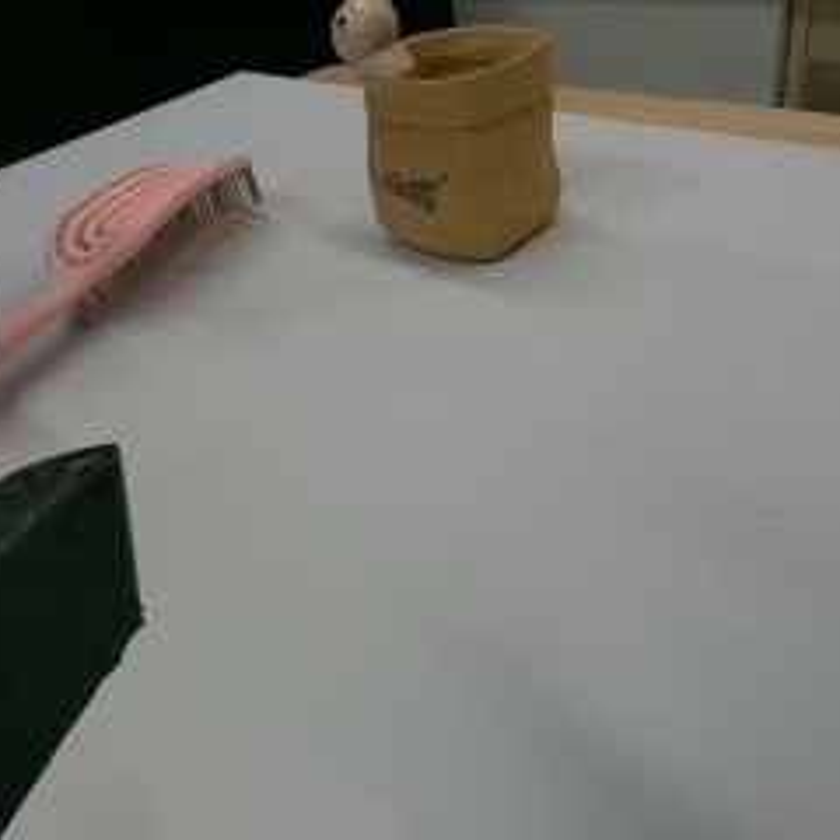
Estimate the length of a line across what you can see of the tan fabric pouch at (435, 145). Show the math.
True size ~ 7.6 cm
Edge pixels: (367, 149), (549, 140)
Size in the image = sqrt((549 - 367)**2 + (149 - 140)**2) = 182 px
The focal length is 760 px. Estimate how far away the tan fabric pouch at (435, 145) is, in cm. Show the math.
Depth = focal length * true size / size in the image = 760 * 7.6 / 182 = 31.7 cm
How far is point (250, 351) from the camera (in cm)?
30.0
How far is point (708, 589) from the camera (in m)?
0.180
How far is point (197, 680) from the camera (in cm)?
18.5
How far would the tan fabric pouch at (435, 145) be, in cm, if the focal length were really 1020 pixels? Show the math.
Depth = focal length * true size / size in the image = 1020 * 7.6 / 182 = 42.6 cm
